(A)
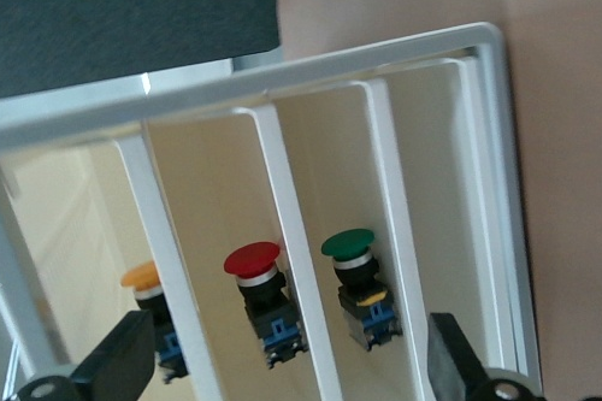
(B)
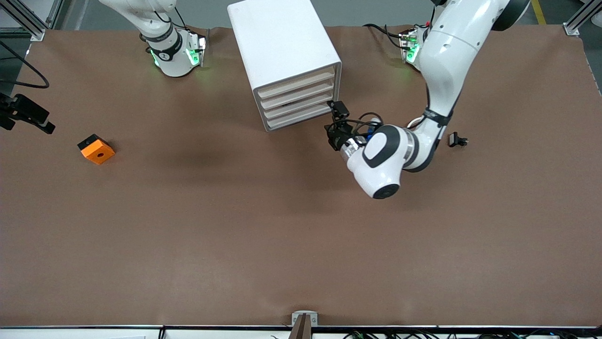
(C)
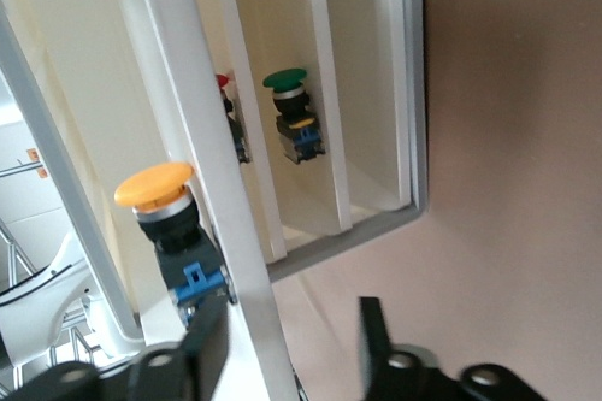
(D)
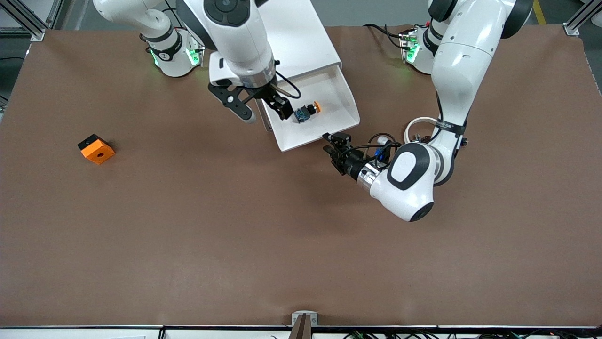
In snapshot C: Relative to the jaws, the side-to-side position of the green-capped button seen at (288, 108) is two centimetres left.
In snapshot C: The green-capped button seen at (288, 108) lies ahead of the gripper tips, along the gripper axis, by twenty-five centimetres.
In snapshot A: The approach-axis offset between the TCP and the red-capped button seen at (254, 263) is fourteen centimetres.
